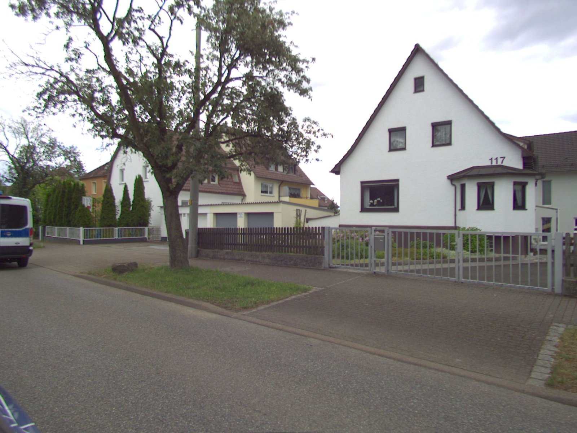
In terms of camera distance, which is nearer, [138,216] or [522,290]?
[522,290]

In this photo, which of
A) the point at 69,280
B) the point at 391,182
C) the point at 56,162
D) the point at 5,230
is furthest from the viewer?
the point at 56,162

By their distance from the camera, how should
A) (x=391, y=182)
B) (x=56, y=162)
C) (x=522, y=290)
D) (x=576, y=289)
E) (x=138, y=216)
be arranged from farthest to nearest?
(x=138, y=216) → (x=56, y=162) → (x=391, y=182) → (x=522, y=290) → (x=576, y=289)

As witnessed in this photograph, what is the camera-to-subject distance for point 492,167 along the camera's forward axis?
15924mm

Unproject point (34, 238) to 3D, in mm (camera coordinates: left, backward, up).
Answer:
(8567, -12015, -728)

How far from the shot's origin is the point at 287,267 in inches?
433

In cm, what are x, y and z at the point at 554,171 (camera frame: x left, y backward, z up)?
(-2047, -2795, 332)

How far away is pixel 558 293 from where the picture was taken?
682cm

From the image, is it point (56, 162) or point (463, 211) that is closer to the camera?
point (463, 211)

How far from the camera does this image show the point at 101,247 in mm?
22459

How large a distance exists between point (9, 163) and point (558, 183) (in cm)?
3893

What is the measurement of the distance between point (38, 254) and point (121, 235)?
1407cm

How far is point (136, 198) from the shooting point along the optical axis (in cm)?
2623

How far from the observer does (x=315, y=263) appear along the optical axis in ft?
34.5

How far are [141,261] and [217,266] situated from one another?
3929mm

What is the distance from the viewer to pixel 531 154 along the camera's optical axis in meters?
14.8

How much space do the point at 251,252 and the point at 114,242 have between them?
1543 centimetres

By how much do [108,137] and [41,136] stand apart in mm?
18470

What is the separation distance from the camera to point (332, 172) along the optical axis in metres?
20.0

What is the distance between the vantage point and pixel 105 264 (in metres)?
13.4

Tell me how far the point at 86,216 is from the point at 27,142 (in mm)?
5397

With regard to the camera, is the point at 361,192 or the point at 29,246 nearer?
the point at 29,246

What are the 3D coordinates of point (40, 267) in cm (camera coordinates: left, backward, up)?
(916, -1318, -184)
